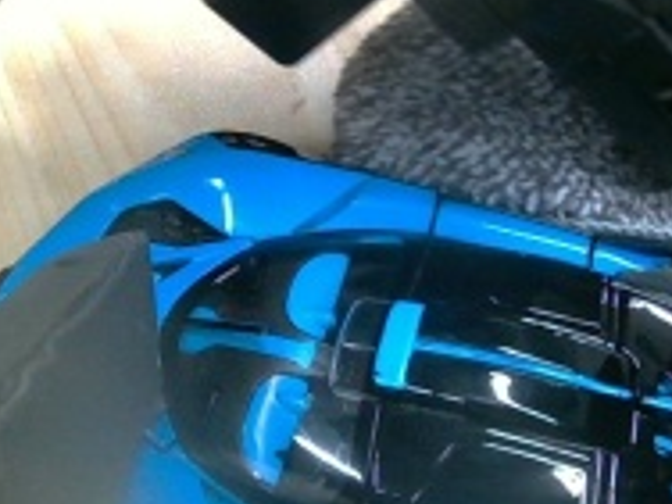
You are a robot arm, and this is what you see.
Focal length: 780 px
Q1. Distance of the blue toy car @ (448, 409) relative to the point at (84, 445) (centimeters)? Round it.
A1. roughly 4 cm

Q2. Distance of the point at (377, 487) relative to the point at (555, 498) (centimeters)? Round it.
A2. roughly 2 cm

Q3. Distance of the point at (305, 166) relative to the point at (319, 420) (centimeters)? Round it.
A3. roughly 4 cm

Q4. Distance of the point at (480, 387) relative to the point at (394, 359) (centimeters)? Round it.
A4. roughly 1 cm

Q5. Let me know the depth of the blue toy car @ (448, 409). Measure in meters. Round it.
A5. roughly 0.09 m

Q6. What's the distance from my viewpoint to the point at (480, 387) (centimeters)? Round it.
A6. roughly 9 cm

